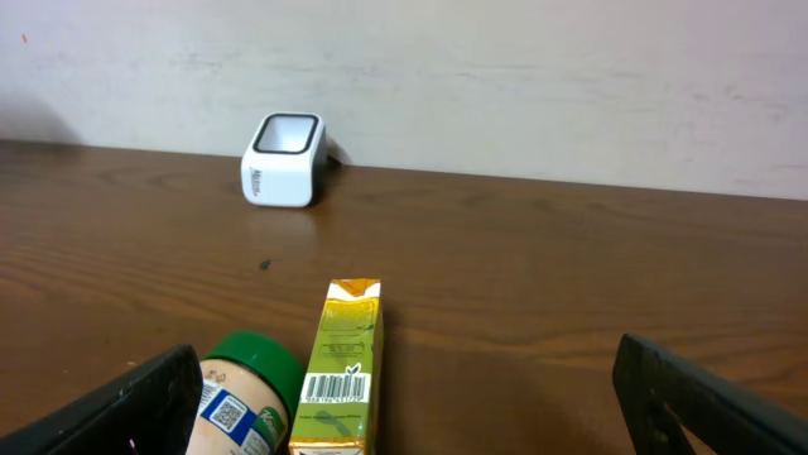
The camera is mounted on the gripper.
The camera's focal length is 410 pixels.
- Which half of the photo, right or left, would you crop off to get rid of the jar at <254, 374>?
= left
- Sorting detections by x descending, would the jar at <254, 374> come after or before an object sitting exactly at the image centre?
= after
